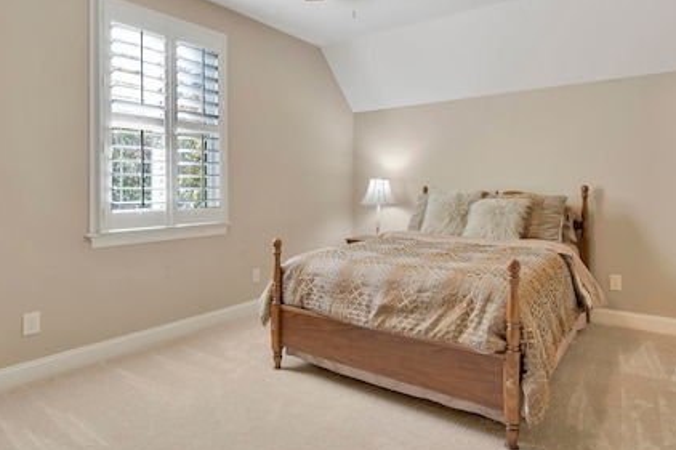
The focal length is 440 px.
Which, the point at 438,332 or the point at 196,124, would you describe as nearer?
the point at 438,332

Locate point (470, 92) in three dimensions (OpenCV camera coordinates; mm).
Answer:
(1338, -1332, 4199)

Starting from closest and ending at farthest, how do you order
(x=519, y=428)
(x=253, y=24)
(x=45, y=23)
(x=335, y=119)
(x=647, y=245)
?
1. (x=519, y=428)
2. (x=45, y=23)
3. (x=647, y=245)
4. (x=253, y=24)
5. (x=335, y=119)

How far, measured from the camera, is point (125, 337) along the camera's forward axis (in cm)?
326

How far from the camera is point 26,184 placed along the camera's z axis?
2772mm

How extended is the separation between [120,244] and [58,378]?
34.9 inches

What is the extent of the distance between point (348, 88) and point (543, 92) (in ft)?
7.00

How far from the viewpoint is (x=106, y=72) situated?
3.03 m

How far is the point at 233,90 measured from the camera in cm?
383

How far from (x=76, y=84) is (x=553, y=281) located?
3204 millimetres

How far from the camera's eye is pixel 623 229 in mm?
3419

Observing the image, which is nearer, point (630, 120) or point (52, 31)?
point (52, 31)

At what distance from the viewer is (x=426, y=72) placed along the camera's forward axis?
4.25 metres

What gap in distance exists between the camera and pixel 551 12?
3227 millimetres

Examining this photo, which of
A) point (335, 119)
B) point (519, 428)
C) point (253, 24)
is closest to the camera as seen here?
point (519, 428)

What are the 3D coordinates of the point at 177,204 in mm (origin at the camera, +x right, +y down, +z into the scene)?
(-1205, -167, 3464)

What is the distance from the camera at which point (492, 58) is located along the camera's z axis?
3797mm

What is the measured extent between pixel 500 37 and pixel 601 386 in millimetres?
2813

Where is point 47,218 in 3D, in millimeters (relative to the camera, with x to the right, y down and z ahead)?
(-1763, -47, 2867)

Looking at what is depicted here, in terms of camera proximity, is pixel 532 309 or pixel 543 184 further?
pixel 543 184

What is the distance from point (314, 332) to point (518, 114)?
280cm

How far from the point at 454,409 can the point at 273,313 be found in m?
1.24

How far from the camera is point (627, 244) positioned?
3.41 meters
